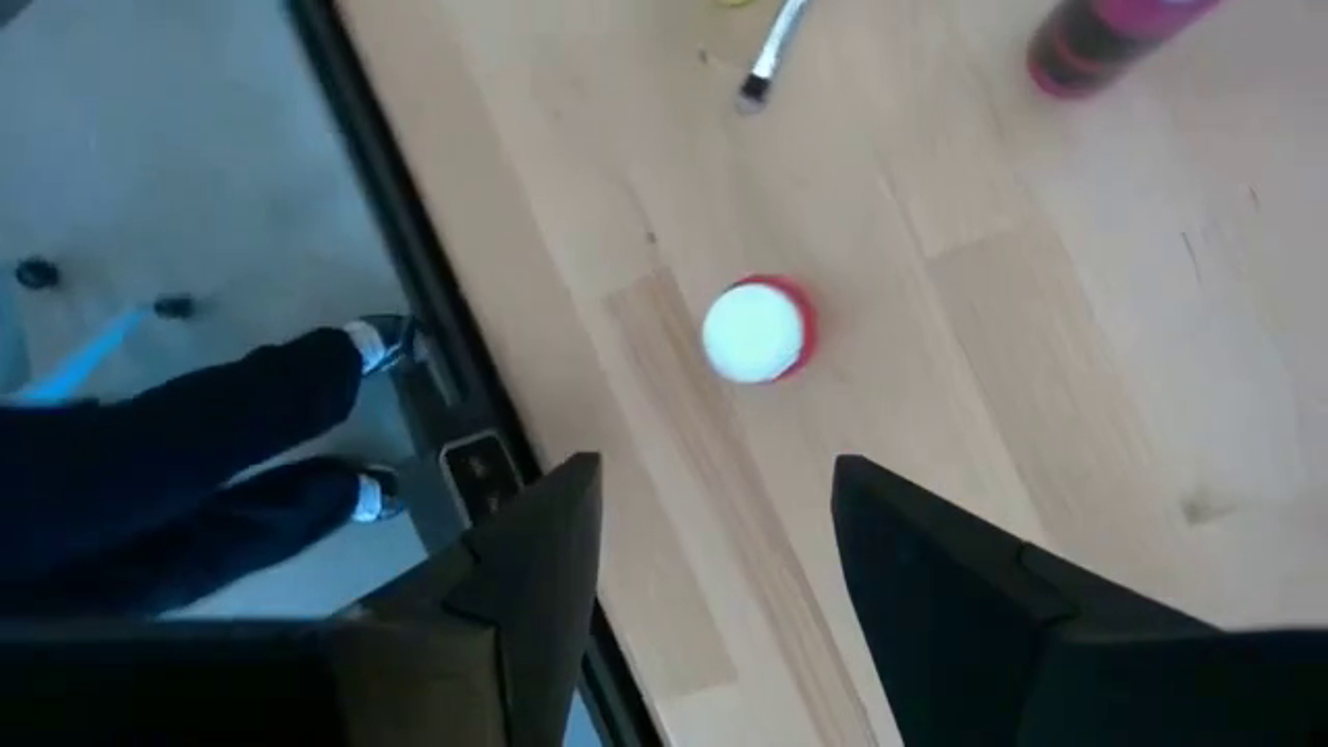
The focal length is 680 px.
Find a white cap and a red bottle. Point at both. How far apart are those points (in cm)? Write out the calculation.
White cap: pixel (754, 333), depth ≈ 18.5 cm
Red bottle: pixel (1100, 34), depth ≈ 19.4 cm
Gap in the image plane ≈ 13.4 cm
Depth gap = 19.4 - 18.5 = 0.9 cm
Total distance = √(gap in the image plane² + depth gap²) = √(13.4² + 0.9²) = 13.4 cm
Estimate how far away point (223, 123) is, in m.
1.348
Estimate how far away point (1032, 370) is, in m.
0.257
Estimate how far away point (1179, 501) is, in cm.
24.8
